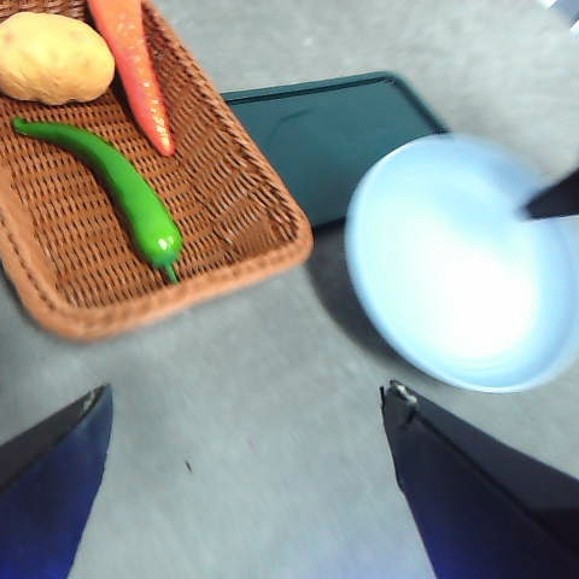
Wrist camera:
Which side should I shove the wicker basket near (36, 278) from, left or right, so it slides out of the frame across the more distant side edge?
left

Which way does the wicker basket near (36, 278) travel if it's shoved outward, away from the photo's middle, left or right?
left

